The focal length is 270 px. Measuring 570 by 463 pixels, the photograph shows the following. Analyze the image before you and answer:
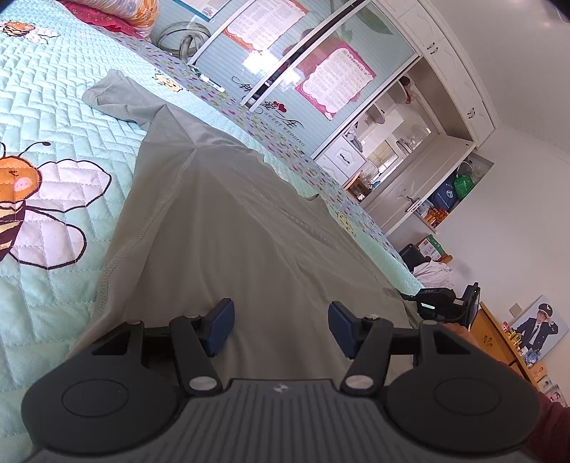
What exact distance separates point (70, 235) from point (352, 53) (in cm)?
244.4

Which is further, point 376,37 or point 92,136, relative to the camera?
point 376,37

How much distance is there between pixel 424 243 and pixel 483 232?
1.987 ft

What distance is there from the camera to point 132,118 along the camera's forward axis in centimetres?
21.8

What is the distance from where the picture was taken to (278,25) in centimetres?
162.9

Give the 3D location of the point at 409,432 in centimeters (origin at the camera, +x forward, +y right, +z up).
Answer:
(3.9, 2.7, -3.9)

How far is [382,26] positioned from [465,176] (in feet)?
5.86

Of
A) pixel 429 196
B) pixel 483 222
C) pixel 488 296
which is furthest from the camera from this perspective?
pixel 429 196

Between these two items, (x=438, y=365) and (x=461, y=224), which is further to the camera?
(x=461, y=224)

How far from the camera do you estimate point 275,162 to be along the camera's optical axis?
60.3cm

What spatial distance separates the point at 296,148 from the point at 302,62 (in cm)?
112.7

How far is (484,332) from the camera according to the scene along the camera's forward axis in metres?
1.14

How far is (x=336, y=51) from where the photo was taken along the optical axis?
1.78 m

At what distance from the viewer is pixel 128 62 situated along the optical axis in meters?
0.38

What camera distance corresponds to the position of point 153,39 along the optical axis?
4.973 ft

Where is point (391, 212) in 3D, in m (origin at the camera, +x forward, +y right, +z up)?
(2.809, 1.260, 0.342)

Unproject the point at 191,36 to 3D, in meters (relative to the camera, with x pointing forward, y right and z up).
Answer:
(1.572, -0.716, 1.660)

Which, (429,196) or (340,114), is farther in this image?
(429,196)

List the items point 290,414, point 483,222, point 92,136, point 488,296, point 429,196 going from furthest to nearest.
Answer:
1. point 429,196
2. point 483,222
3. point 488,296
4. point 92,136
5. point 290,414

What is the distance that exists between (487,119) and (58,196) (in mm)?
3538

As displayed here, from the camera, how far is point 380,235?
122.5 centimetres

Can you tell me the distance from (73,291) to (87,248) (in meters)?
0.03

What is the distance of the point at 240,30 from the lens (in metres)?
1.62
